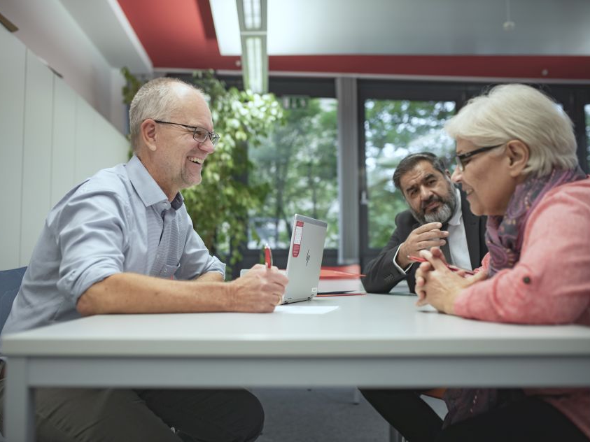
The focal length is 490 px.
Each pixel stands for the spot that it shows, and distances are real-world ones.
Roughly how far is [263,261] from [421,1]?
296cm

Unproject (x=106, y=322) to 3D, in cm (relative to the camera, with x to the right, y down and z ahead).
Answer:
(-41, 22, 106)

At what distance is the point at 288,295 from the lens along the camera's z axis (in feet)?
5.63

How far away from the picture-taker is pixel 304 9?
4.07 m

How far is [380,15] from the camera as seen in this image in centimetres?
423

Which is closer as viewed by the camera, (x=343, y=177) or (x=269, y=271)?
(x=269, y=271)

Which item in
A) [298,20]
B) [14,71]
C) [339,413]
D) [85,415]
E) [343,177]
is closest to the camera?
[85,415]

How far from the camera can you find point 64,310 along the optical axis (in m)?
1.40

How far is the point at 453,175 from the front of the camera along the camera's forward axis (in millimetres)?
1470

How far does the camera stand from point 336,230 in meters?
5.93

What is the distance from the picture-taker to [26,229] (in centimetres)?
282

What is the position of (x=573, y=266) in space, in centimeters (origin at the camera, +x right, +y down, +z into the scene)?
(55, 9, 97)

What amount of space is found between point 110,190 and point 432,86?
549 centimetres

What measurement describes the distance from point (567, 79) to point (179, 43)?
4.77 meters

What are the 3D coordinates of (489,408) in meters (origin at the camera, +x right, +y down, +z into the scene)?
(0.48, 0.46, 1.21)

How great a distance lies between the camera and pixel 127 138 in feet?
15.8

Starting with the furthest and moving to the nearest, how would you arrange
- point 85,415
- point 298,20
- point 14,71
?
point 298,20
point 14,71
point 85,415

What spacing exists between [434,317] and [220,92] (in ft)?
13.4

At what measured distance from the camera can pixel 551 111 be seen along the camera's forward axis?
1239 millimetres

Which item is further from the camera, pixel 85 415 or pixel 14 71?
pixel 14 71

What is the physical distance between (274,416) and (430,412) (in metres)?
1.67

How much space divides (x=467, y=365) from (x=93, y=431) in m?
0.90

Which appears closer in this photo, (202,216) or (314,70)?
(202,216)
